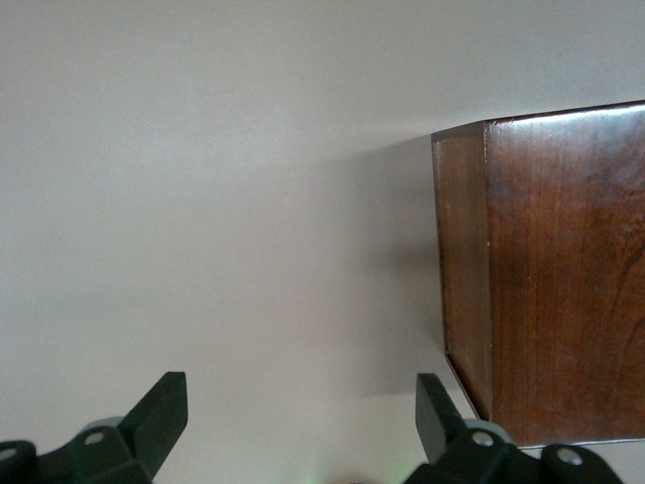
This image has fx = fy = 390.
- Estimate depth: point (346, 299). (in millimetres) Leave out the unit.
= 609
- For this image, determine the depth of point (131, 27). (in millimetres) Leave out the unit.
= 538
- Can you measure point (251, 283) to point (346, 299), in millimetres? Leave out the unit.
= 150
